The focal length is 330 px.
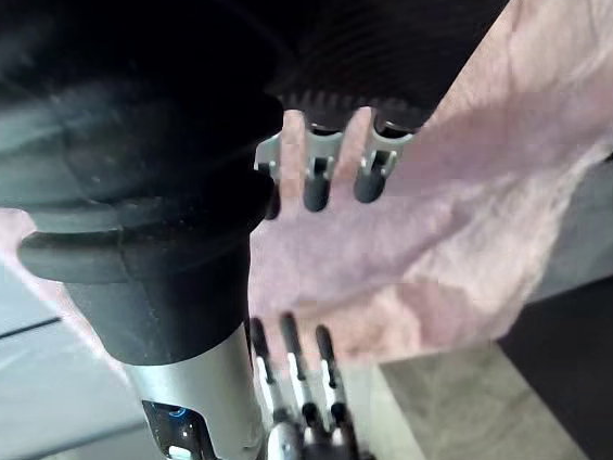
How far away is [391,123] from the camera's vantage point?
105 millimetres

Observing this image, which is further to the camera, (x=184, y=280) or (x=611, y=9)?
(x=611, y=9)

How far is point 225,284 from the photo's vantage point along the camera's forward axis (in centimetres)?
6.5

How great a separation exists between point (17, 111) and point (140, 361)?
5.0cm

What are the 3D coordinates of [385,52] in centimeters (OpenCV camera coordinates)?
(1.7, -3.8, 7.2)

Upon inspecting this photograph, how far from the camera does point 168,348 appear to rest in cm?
6.4

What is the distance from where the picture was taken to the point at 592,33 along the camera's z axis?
249mm

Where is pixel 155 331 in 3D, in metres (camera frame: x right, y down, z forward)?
(-0.029, 0.020, 0.061)

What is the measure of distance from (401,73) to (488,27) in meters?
0.02

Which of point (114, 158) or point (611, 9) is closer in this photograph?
point (114, 158)

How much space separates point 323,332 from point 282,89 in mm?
273

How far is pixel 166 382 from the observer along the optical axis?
68 mm

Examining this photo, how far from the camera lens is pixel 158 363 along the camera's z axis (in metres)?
0.07

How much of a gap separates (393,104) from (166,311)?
0.08 metres

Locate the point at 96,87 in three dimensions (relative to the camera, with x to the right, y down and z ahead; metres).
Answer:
(-0.025, -0.017, 0.038)

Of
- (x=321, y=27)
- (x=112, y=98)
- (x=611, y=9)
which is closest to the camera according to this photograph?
(x=112, y=98)

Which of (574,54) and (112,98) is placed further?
(574,54)

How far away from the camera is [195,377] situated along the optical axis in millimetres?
69

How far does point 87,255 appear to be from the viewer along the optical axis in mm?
50

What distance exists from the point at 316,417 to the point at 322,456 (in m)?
0.03

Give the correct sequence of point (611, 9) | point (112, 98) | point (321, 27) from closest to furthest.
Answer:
point (112, 98) → point (321, 27) → point (611, 9)

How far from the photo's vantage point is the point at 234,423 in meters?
0.08

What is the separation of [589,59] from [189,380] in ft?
1.17
